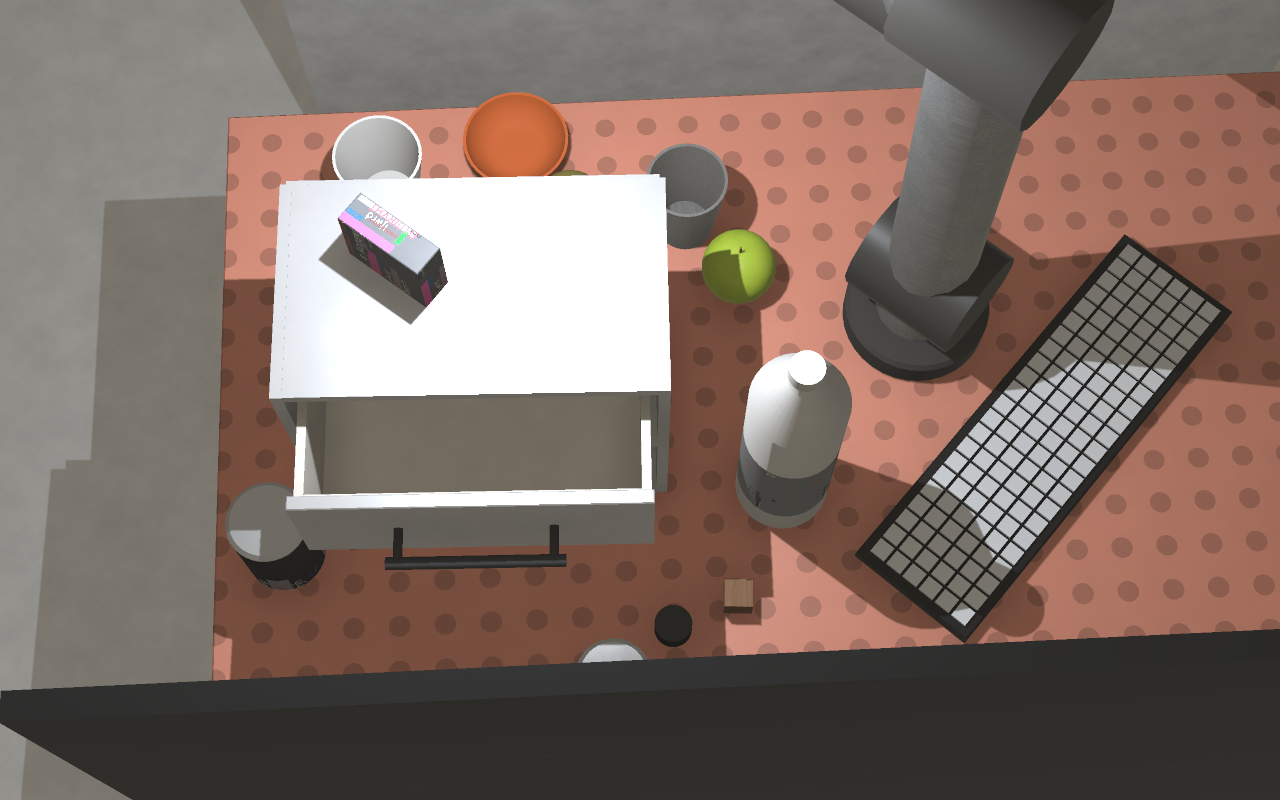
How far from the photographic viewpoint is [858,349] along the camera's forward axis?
1.852 meters

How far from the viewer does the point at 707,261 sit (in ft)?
6.044

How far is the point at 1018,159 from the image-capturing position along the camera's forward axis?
1938 mm

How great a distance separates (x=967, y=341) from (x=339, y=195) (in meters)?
0.623

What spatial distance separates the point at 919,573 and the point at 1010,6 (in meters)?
0.667

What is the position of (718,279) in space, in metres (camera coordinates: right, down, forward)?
(0.076, -0.117, 1.834)

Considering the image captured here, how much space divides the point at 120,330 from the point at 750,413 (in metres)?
1.472

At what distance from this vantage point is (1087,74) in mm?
2667

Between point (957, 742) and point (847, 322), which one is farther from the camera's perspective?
point (847, 322)

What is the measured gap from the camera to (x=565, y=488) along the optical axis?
1.664 metres

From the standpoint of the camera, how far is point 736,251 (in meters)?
1.829

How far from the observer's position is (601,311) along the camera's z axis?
1581 mm

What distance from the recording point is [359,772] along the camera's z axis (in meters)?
1.425

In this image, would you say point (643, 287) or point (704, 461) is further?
point (704, 461)

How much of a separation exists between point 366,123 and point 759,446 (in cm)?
53.8

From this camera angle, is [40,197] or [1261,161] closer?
[1261,161]

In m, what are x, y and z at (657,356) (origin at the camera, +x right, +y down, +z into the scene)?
(0.014, -0.036, 1.567)
